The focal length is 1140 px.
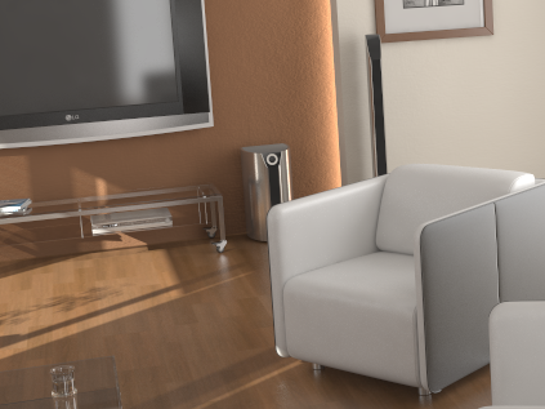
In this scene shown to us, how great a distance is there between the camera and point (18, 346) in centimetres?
519

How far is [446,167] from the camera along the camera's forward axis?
4.74m

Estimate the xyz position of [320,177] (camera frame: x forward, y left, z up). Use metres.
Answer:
(7.05, -0.29, 0.17)

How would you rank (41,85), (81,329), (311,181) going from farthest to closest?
1. (311,181)
2. (41,85)
3. (81,329)

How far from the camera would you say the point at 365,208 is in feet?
15.7

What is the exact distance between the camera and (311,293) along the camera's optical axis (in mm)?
4352

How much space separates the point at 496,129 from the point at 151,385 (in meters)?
3.22

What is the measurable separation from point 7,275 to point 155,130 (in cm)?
114

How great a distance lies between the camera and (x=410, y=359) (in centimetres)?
406

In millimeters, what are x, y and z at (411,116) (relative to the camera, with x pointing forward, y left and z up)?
(6820, -836, 526)

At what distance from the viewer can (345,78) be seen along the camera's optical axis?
6703mm

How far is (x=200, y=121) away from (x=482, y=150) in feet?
5.66

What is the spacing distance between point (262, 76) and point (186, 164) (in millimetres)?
690

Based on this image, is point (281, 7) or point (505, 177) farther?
point (281, 7)

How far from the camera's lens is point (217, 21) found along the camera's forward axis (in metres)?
6.76

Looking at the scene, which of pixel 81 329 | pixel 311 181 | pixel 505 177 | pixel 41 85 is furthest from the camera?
pixel 311 181

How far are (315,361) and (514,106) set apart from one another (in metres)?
3.08

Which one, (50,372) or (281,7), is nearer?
(50,372)

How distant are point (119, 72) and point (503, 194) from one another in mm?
2917

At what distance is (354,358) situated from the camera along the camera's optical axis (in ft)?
13.9

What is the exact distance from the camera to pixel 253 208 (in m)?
6.74

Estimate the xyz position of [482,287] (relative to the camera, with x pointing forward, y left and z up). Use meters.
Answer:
(4.21, -0.78, -0.31)
